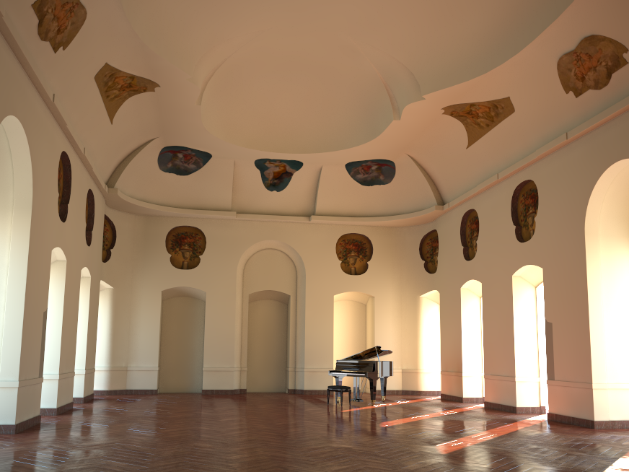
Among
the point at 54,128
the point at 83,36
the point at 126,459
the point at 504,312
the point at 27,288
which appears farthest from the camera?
the point at 504,312

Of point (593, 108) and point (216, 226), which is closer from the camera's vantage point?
point (593, 108)

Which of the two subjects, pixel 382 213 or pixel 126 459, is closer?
pixel 126 459

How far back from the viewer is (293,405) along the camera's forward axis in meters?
15.1

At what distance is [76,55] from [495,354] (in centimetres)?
1095

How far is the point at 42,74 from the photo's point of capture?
10.3 metres

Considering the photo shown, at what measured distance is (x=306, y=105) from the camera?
57.3 ft

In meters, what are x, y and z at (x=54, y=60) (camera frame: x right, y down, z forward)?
(-4.21, -2.83, 10.43)

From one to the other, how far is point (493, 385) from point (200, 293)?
29.9ft

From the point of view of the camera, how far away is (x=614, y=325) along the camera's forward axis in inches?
456

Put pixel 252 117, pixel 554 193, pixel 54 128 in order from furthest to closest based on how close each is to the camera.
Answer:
pixel 252 117 → pixel 554 193 → pixel 54 128

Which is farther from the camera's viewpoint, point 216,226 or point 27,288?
point 216,226

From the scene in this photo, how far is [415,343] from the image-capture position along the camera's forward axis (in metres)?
19.8

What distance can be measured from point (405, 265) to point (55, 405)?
38.1 ft

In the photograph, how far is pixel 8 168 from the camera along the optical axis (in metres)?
10.1

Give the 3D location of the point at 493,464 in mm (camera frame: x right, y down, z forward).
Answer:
(2087, 2669, 7402)

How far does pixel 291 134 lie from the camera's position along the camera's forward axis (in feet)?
59.1

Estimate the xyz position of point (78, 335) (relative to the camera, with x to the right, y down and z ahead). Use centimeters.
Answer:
(-571, 240, 1536)

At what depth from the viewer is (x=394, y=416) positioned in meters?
13.0

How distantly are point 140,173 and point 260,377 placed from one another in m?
7.31

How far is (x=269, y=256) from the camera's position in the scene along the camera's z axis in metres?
20.2

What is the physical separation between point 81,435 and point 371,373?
25.5 feet

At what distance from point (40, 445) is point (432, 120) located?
433 inches
